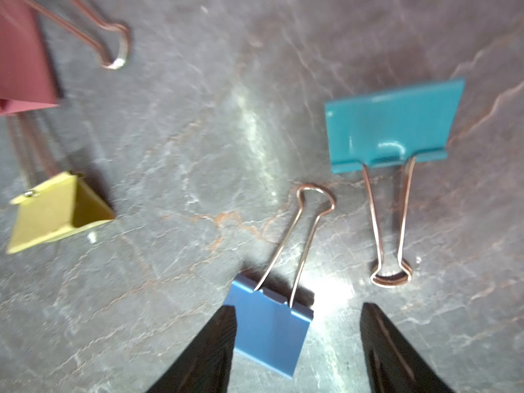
Which direction should the blue binder clip at pixel (x=274, y=322) be nudged, right or left, to bring it sideways toward the yellow clip at pixel (x=62, y=209) in the picture? Answer in JSON.
Answer: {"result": "left"}
Of the blue binder clip at pixel (x=274, y=322) or the yellow clip at pixel (x=62, y=209), which would a right-moving sweep hit last? Answer in JSON.
Answer: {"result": "the blue binder clip"}
